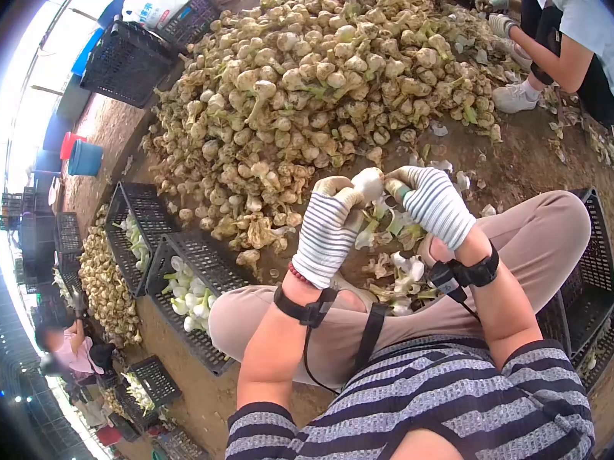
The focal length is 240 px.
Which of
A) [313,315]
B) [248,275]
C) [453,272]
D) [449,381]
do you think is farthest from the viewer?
[248,275]

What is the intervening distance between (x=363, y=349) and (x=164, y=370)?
4.662ft

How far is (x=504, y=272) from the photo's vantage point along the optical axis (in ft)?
0.73

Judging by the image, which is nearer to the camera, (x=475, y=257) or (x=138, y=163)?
(x=475, y=257)

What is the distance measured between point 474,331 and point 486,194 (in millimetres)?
477

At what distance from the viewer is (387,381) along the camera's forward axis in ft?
0.77

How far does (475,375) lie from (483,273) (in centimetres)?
12.5

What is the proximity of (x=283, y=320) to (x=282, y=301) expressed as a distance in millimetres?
27

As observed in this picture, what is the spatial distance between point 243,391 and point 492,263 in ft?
1.24

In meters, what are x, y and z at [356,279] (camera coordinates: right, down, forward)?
(0.152, 0.153, 0.705)

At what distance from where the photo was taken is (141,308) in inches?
44.55

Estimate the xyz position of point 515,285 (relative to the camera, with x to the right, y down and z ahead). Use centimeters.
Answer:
(28.2, 7.6, 22.0)

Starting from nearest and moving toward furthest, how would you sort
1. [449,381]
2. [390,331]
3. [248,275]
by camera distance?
[449,381], [390,331], [248,275]

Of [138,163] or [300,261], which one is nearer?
[300,261]

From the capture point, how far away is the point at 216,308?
1.220 feet

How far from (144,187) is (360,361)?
1110 millimetres

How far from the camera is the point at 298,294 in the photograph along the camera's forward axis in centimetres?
30.5

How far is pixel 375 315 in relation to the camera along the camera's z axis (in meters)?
0.43

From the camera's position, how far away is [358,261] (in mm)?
701

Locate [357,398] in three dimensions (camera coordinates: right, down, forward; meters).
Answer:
(0.055, 0.197, 0.218)

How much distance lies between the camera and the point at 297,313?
1.007 ft

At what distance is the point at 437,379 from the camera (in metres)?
0.18
